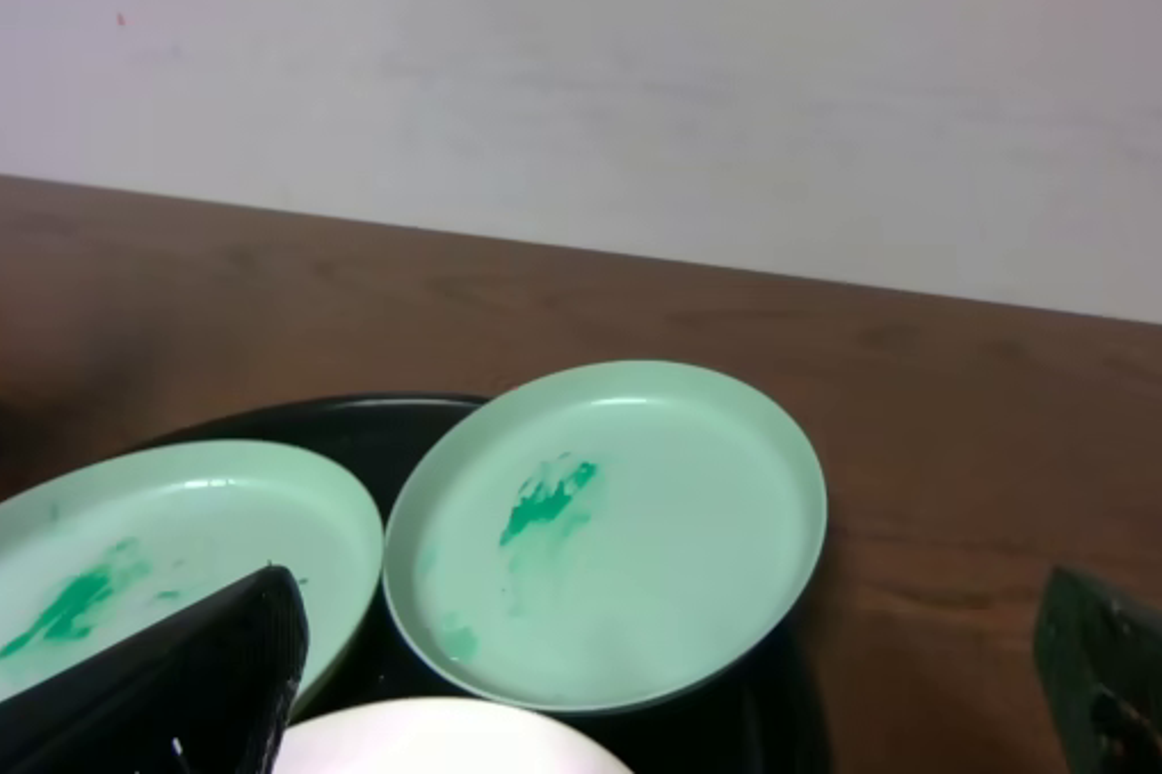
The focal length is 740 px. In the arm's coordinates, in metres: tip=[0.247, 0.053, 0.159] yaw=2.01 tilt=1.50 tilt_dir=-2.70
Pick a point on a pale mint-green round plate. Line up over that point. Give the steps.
Pale mint-green round plate: pixel (606, 530)
Spot straight below the gripper: below the picture
Offset right in the picture: about -0.024 m
Offset up in the picture: about 0.179 m
Picture right, in the arm's axes = (cos(yaw), sin(yaw)) = (cos(2.01), sin(2.01)) = (-0.425, 0.905)
Picture up, in the arm's axes = (-sin(yaw), cos(yaw)) = (-0.905, -0.425)
Move = offset right * picture right + offset up * picture up = -0.024 * (-0.425, 0.905) + 0.179 * (-0.905, -0.425) = (-0.152, -0.098) m
Target = tip + move = (0.247, 0.053) + (-0.152, -0.098) = (0.095, -0.045) m
Length of the move = sqrt((-0.152)^2 + (-0.098)^2) = 0.181 m
Lined up already (within 0.02 m)? 0.181 >= 0.02, so no
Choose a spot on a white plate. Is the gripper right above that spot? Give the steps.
White plate: pixel (432, 736)
Spot straight below the gripper: below the picture
Offset right in the picture: about -0.073 m
Offset up in the picture: about 0.082 m
Picture right, in the arm's axes = (cos(yaw), sin(yaw)) = (cos(2.01), sin(2.01)) = (-0.425, 0.905)
Picture up, in the arm's axes = (-sin(yaw), cos(yaw)) = (-0.905, -0.425)
Move = offset right * picture right + offset up * picture up = -0.073 * (-0.425, 0.905) + 0.082 * (-0.905, -0.425) = (-0.043, -0.101) m
Target = tip + move = (0.247, 0.053) + (-0.043, -0.101) = (0.204, -0.048) m
Length of the move = sqrt((-0.043)^2 + (-0.101)^2) = 0.110 m
Lined up (within 0.02 m)? 0.110 >= 0.02, so no
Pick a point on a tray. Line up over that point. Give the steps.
Tray: pixel (743, 727)
Spot straight below the gripper: below the picture
Offset right in the picture: about 0.029 m
Offset up in the picture: about 0.097 m
Picture right, in the arm's axes = (cos(yaw), sin(yaw)) = (cos(2.01), sin(2.01)) = (-0.425, 0.905)
Picture up, in the arm's axes = (-sin(yaw), cos(yaw)) = (-0.905, -0.425)
Move = offset right * picture right + offset up * picture up = 0.029 * (-0.425, 0.905) + 0.097 * (-0.905, -0.425) = (-0.100, -0.015) m
Target = tip + move = (0.247, 0.053) + (-0.100, -0.015) = (0.147, 0.038) m
Length of the move = sqrt((-0.100)^2 + (-0.015)^2) = 0.101 m
Lined up already (within 0.02 m)? 0.101 >= 0.02, so no
